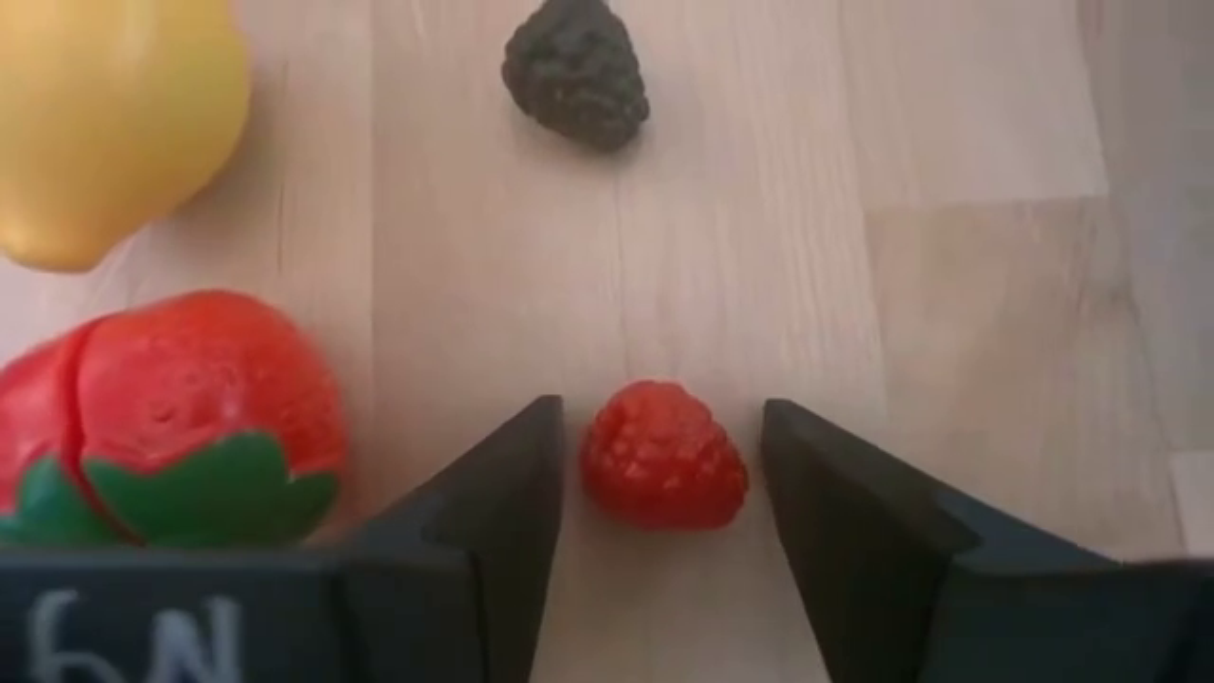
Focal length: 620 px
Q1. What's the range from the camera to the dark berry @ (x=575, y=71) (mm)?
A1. Approximately 102 mm.

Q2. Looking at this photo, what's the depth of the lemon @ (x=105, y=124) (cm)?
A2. It's 8.8 cm away.

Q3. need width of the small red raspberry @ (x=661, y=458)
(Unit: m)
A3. Something like 0.026 m.

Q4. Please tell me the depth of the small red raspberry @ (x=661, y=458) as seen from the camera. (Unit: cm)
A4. Looks like 9.4 cm.

